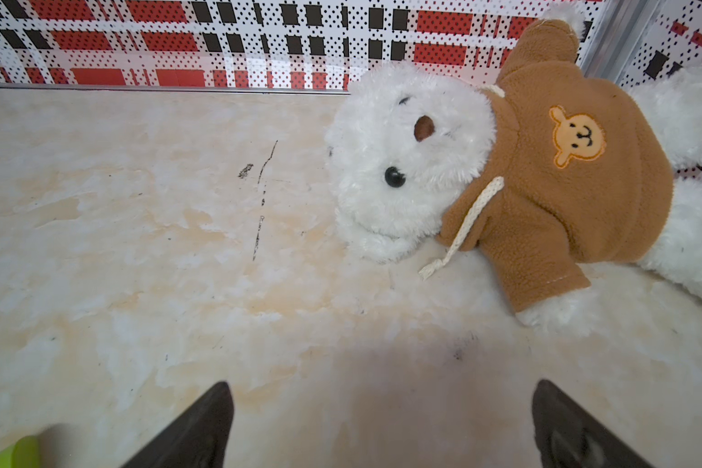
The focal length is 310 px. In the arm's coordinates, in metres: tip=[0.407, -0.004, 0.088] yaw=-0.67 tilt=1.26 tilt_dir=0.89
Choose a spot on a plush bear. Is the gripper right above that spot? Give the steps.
Plush bear: at (530, 167)
Going straight down, the gripper lands at: (369, 462)
Error right in the picture ~ 0.093 m
Error up in the picture ~ 0.127 m
Picture right, in the arm's axes = (cos(yaw), sin(yaw)) = (cos(-0.67), sin(-0.67)) = (0.784, -0.621)
Picture up, in the arm's axes = (-sin(yaw), cos(yaw)) = (0.621, 0.784)
Move = error right * picture right + error up * picture up = 0.093 * (0.784, -0.621) + 0.127 * (0.621, 0.784) = (0.152, 0.042) m
Goal = tip + move = (0.407, -0.004) + (0.152, 0.042) = (0.559, 0.038) m
Distance to move = sqrt(0.152**2 + 0.042**2) = 0.158 m
Lined up (within 0.02 m)? 0.158 >= 0.02, so no
